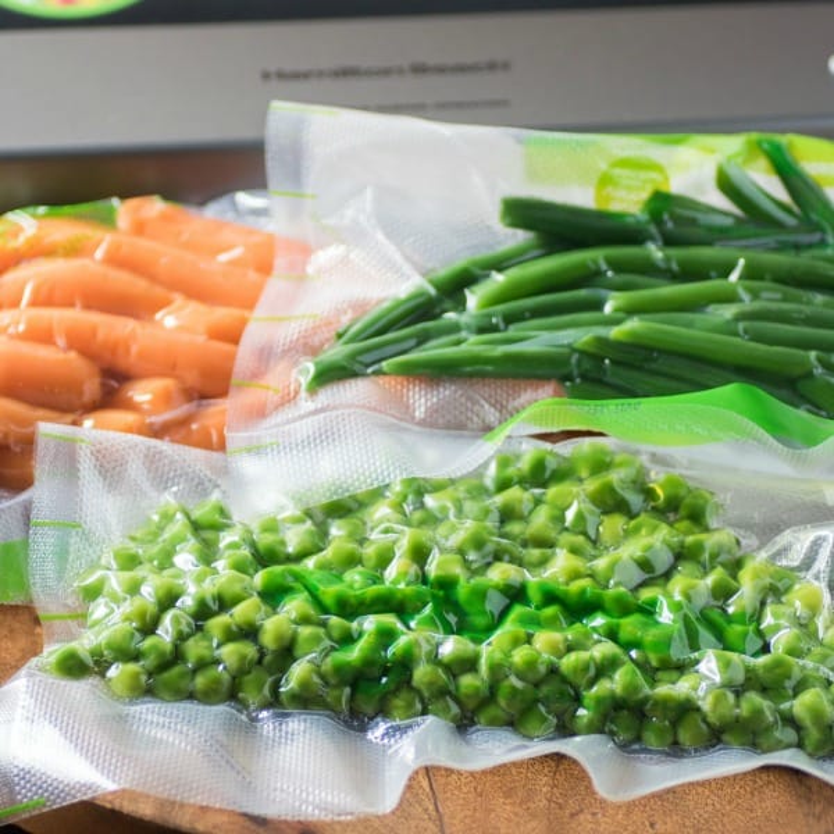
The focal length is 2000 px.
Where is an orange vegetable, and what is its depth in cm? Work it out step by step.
Pixel: (205, 234)
Edges: (118, 210), (306, 257)
Size in pixels = √((306 - 118)² + (257 - 210)²) = 194 px
Actual size ≈ 5.5 cm
Distance from the camera = focal length · actual size / size in pixels = 2000 · 5.5 / 194 = 56.7 cm
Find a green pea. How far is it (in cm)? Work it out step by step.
Pixel: (669, 702)
Edges: (644, 708), (694, 699)
Size in pixels = √((694 - 644)² + (708 - 699)²) = 51 px
Actual size ≈ 1.1 cm
Distance from the camera = focal length · actual size / size in pixels = 2000 · 1.1 / 51 = 43.1 cm
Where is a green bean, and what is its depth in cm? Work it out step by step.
Pixel: (437, 292)
Edges: (339, 342), (540, 239)
Size in pixels = √((540 - 339)² + (342 - 239)²) = 226 px
Actual size ≈ 6.1 cm
Distance from the camera = focal length · actual size / size in pixels = 2000 · 6.1 / 226 = 54.0 cm
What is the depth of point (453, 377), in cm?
52.3
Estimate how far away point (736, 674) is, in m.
0.444
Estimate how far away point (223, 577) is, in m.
0.455
